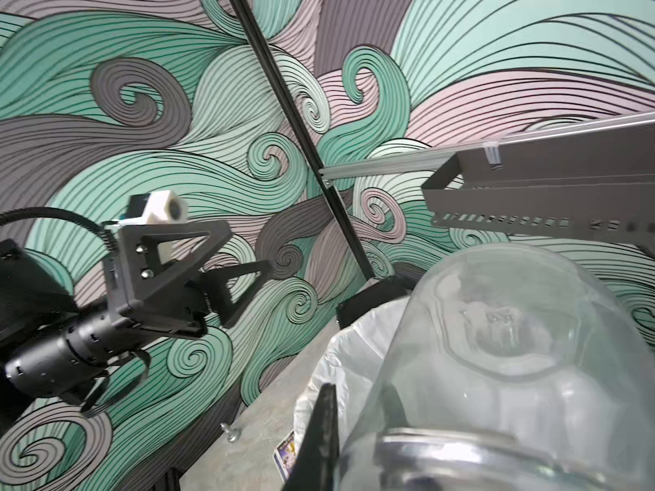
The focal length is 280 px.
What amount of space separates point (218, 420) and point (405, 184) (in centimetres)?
79.3

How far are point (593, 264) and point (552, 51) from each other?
1.028 ft

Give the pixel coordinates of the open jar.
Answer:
(512, 361)

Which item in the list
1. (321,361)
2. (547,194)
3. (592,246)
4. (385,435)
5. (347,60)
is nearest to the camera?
(385,435)

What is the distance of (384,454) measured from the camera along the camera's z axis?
0.212 feet

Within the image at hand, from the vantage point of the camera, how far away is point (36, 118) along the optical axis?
0.570 metres

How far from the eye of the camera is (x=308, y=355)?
85.1cm

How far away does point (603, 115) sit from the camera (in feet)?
0.998

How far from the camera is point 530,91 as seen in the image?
1.152ft

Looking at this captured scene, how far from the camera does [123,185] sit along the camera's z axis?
0.647m

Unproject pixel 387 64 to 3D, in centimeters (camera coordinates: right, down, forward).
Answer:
(11.3, -31.4, 50.1)

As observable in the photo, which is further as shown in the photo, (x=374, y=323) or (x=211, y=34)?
(x=211, y=34)

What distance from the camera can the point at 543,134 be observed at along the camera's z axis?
0.348 metres

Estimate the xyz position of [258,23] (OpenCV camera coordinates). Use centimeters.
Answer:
(-17.0, -52.9, 72.4)

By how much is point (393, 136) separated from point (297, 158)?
1.181 ft

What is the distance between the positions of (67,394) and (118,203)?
1.530 ft

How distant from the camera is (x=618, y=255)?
0.368 m

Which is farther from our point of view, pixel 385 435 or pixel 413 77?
pixel 413 77
